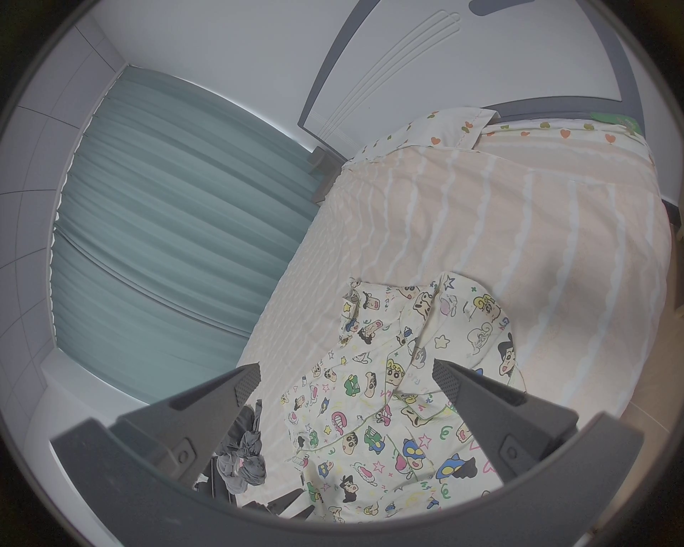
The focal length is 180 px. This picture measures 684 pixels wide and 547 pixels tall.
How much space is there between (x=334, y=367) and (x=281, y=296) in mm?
777

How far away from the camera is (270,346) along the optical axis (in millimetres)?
914

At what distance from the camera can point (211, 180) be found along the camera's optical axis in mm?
1167

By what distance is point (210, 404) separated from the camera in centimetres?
5.0

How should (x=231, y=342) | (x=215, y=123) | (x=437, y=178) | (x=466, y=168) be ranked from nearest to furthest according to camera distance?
1. (x=466, y=168)
2. (x=437, y=178)
3. (x=215, y=123)
4. (x=231, y=342)

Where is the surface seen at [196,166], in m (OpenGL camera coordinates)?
(-1.136, 0.843, -1.082)

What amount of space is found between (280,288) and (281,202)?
2.453 ft

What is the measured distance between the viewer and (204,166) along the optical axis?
1109mm

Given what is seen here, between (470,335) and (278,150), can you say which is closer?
(470,335)

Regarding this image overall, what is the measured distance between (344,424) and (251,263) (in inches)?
57.23

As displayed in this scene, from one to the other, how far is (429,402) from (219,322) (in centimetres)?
180.0

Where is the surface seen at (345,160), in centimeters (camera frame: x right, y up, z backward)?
(3.1, 80.0, -118.2)

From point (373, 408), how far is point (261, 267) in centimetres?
147.6

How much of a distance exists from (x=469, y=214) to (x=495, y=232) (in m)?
0.058

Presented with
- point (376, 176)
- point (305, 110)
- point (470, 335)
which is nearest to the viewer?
point (470, 335)

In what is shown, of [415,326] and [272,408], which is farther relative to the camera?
[272,408]

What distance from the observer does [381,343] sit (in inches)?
13.48

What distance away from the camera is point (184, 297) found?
4.266 ft

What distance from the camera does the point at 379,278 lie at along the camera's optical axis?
449mm

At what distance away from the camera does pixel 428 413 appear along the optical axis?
0.212 m

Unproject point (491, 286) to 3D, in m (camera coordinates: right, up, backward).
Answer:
(0.224, -0.019, -0.228)

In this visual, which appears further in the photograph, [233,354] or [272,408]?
[233,354]

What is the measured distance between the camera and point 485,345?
0.195m
